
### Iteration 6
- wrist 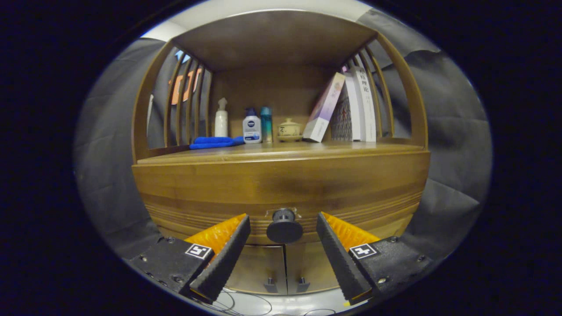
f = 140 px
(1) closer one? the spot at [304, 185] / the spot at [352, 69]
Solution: spot at [304, 185]

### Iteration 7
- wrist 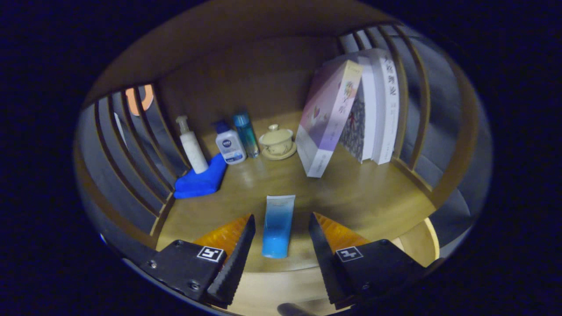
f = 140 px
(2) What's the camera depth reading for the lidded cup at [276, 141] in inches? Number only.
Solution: 11.3
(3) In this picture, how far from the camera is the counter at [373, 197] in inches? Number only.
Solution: 7.1

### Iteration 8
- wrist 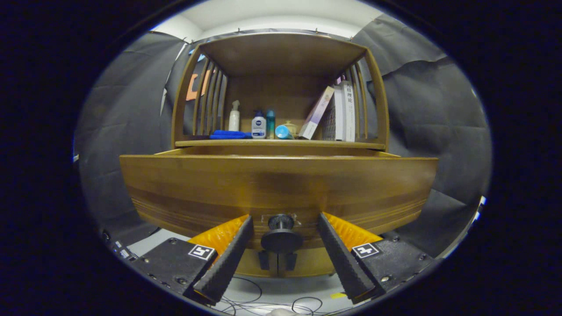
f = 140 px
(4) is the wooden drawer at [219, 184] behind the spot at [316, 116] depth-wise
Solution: no
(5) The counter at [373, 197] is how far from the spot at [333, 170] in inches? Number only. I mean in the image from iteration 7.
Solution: 3.9
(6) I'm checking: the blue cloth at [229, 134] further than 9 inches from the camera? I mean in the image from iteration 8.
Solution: yes
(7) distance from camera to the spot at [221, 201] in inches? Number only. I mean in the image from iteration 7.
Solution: 9.2
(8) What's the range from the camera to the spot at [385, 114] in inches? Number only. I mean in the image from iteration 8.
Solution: 11.3
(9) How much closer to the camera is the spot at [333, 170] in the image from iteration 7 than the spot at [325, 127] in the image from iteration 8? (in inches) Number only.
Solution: 12.1
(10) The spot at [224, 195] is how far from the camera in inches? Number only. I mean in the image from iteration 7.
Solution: 9.8
